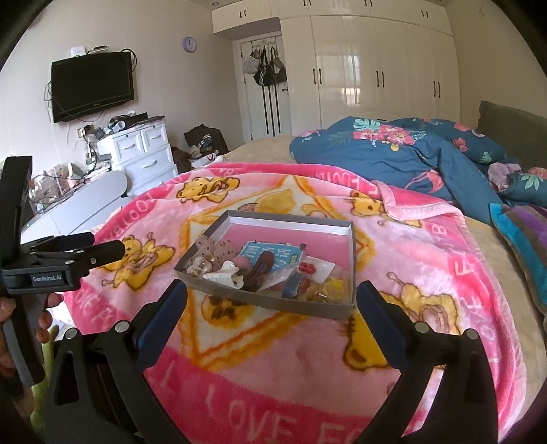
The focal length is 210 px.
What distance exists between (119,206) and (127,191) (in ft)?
0.50

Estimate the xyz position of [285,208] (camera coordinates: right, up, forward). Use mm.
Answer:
(38, 45, 579)

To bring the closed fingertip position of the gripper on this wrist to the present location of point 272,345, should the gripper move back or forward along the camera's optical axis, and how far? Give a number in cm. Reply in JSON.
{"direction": "forward", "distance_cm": 12.4}

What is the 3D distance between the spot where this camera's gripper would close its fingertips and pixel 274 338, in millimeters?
181

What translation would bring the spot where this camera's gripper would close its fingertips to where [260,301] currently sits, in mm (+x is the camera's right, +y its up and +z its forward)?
(-19, -79, 174)

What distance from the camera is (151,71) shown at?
1.41 metres

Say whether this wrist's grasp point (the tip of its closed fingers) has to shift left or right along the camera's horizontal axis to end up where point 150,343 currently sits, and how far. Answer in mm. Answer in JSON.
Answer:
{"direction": "left", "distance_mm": 50}

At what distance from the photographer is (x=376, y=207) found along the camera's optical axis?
520mm

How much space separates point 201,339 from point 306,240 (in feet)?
0.95

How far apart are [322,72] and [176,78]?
175.4 cm

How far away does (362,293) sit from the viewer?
0.321ft

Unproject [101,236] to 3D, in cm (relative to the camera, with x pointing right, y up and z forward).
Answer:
(-51.2, -3.7, 47.4)

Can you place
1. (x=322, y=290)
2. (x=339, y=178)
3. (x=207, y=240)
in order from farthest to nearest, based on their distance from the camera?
(x=339, y=178), (x=207, y=240), (x=322, y=290)

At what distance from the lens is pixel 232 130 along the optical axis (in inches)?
123.72

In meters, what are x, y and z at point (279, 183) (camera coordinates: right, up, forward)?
(0.026, 0.139, 0.701)

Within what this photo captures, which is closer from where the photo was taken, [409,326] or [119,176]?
[409,326]

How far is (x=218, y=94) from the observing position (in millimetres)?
2587

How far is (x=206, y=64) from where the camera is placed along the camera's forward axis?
7.050ft

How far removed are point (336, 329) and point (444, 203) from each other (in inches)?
19.26

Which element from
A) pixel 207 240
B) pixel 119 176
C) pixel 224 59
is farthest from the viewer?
pixel 224 59

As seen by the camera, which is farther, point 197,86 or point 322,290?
point 197,86

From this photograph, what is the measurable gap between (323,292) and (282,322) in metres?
0.08

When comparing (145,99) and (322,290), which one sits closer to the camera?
(322,290)

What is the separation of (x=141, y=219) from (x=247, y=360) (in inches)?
21.67

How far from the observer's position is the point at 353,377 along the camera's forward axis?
19.4 cm

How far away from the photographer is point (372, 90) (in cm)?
198.8

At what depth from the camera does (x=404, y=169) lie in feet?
1.86
